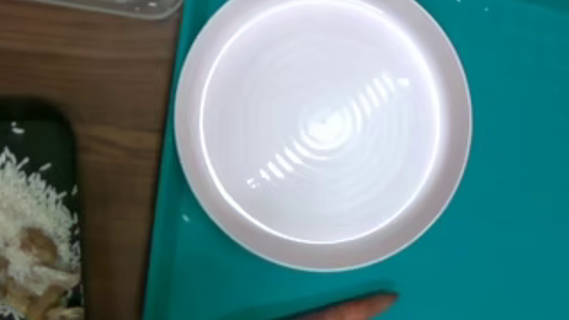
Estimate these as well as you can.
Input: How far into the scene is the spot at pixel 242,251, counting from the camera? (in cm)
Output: 37.2 centimetres
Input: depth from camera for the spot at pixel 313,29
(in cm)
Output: 37.3 centimetres
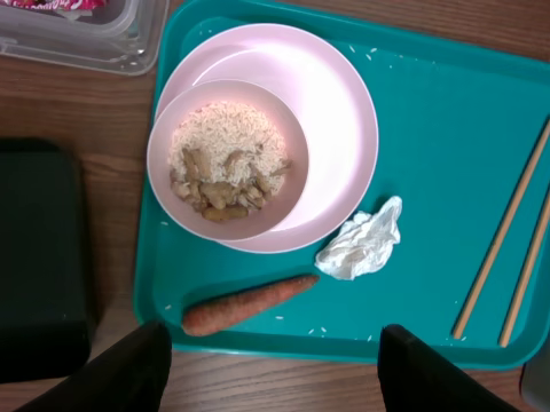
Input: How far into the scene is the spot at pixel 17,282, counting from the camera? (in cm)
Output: 31.0 centimetres
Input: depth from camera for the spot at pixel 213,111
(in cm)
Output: 29.7 centimetres
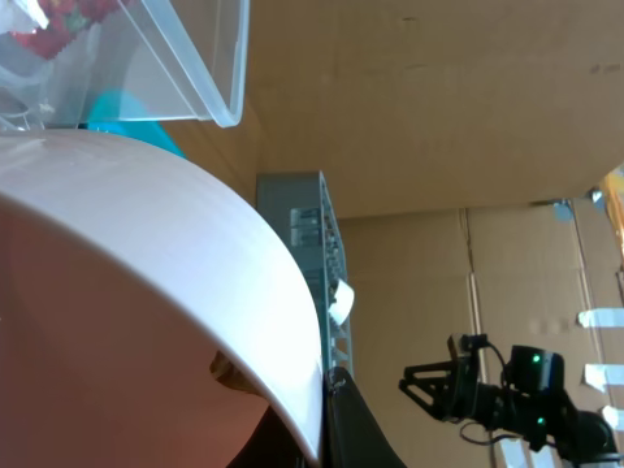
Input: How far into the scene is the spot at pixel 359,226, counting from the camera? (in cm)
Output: 134.0 centimetres
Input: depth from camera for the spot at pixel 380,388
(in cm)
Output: 119.8 centimetres
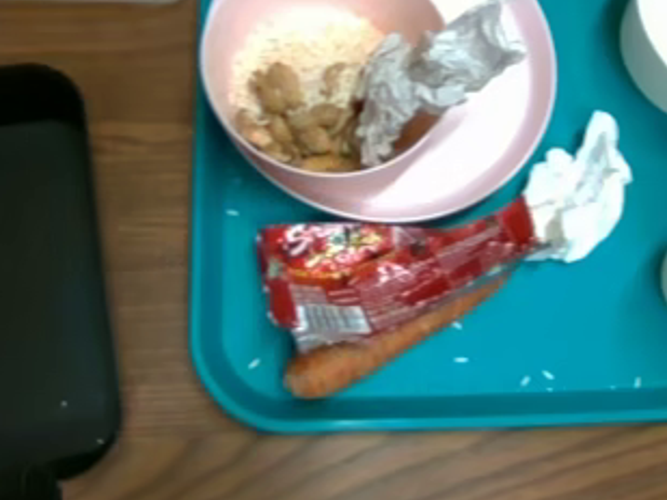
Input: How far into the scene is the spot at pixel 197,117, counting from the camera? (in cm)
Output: 35.7 centimetres
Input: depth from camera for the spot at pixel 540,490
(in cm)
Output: 33.9 centimetres
